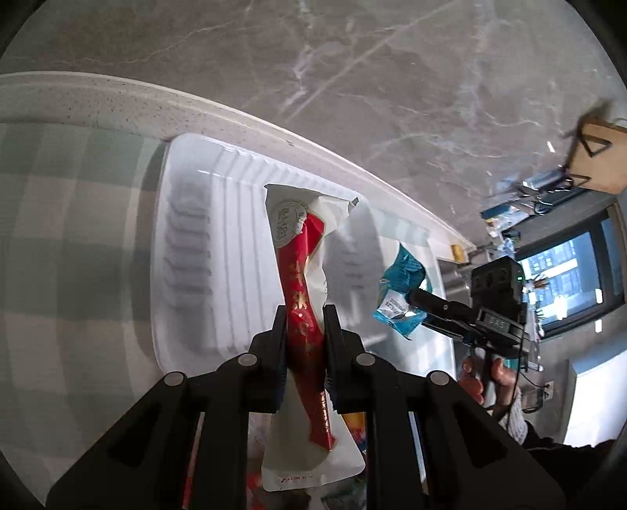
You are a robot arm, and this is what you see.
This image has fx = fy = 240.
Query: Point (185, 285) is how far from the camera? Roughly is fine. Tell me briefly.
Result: That's 8 in.
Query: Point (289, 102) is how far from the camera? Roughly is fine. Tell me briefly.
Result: That's 9 in.
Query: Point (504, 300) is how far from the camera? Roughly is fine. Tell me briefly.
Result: That's 7 in.
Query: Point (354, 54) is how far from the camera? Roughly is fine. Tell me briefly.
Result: That's 7 in.
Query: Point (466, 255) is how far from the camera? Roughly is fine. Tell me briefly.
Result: That's 51 in.
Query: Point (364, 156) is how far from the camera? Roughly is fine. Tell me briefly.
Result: That's 13 in.
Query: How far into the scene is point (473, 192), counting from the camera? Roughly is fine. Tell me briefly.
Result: Depth: 19 in.
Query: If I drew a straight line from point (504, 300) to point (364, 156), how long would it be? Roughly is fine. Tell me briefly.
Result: Just about 11 in.
